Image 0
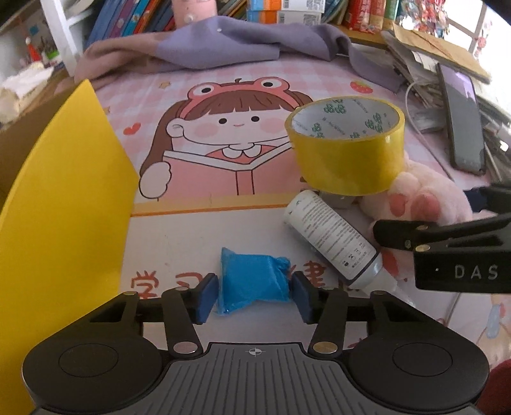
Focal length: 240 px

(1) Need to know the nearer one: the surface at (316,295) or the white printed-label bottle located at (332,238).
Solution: surface at (316,295)
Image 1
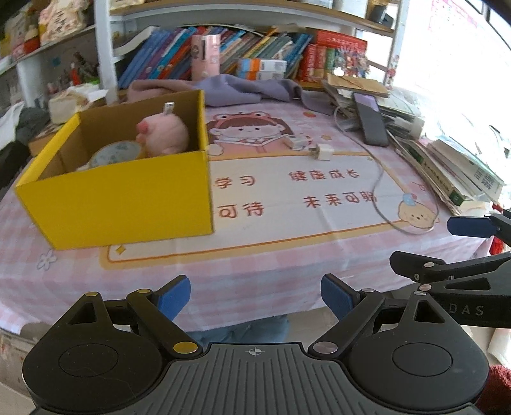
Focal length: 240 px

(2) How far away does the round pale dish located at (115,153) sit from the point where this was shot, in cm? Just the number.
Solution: 31.0
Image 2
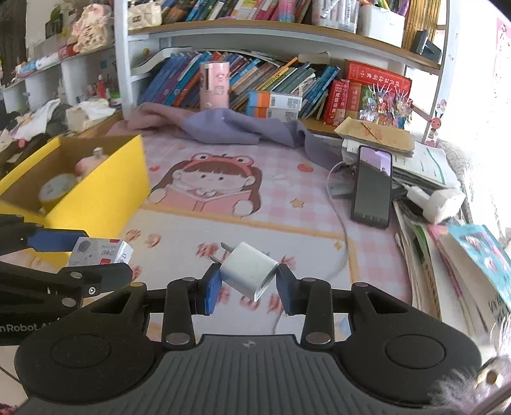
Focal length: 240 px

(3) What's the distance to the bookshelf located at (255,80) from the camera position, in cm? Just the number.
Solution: 62.2
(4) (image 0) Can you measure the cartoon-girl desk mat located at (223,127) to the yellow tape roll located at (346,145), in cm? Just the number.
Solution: 15.7
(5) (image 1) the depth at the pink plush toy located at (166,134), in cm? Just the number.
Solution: 30.7
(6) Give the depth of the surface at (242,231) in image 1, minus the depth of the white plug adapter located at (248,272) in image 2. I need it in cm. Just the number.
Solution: 16.7
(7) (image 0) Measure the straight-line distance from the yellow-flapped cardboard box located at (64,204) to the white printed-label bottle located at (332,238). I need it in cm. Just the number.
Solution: 16.8
